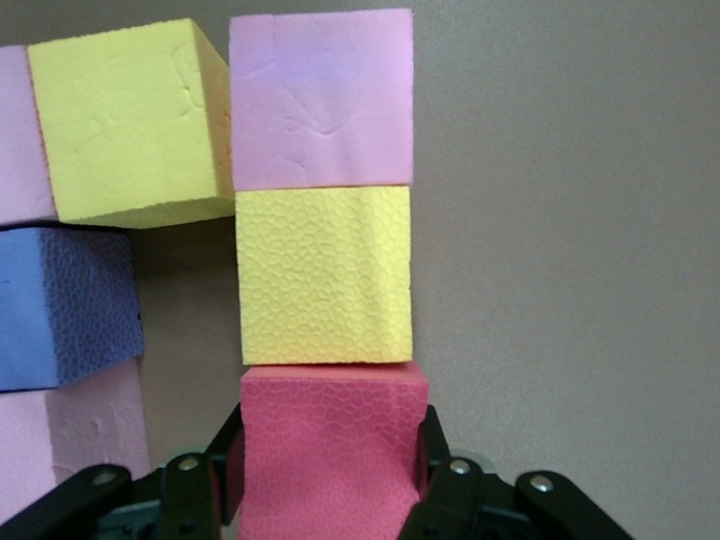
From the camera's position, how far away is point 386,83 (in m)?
0.146

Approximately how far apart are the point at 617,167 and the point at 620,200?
16 millimetres

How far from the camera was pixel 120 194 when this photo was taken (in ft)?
0.495

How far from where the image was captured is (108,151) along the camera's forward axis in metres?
0.150

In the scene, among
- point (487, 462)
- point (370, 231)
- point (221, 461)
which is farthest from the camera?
point (487, 462)

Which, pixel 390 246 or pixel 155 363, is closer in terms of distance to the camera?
pixel 390 246

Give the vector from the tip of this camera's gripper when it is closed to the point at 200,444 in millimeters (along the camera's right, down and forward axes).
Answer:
(-69, 21, 47)

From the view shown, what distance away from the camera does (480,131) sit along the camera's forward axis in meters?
0.204

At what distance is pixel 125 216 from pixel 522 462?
0.206m

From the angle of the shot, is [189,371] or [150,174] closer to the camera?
[150,174]

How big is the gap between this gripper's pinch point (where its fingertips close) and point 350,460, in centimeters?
2.9

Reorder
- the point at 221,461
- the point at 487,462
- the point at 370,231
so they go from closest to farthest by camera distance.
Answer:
the point at 221,461
the point at 370,231
the point at 487,462

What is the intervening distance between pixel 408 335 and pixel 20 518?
108 mm

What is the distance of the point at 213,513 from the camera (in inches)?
3.49

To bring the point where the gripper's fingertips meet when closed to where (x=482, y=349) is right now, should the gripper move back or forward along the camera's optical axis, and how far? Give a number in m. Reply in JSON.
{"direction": "forward", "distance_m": 0.043}

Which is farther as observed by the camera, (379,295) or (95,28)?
(95,28)

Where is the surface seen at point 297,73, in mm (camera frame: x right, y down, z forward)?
(-22, -68, 146)

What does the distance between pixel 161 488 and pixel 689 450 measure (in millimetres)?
231

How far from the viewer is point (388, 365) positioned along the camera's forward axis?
156 millimetres

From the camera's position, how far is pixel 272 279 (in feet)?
0.481

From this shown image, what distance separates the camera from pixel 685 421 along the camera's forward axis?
206 mm

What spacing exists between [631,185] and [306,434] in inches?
7.24

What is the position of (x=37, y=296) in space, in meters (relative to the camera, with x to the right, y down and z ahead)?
(-0.115, 0.008, 0.152)

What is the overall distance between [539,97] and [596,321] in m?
0.109

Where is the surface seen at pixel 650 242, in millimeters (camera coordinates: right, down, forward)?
(136, -15, 204)

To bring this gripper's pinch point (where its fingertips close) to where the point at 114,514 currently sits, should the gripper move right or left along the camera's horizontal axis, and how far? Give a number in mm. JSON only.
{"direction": "left", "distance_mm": 48}

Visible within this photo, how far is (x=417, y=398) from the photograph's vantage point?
137 millimetres
